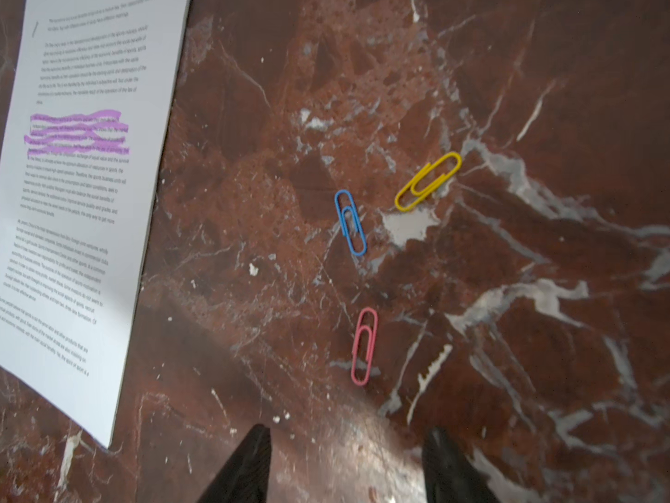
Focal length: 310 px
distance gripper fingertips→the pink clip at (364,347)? approx. 0.037 m
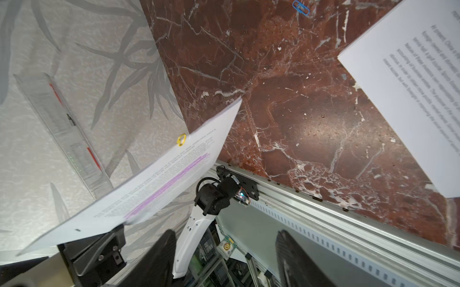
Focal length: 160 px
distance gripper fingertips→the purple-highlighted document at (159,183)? approx. 0.109 m
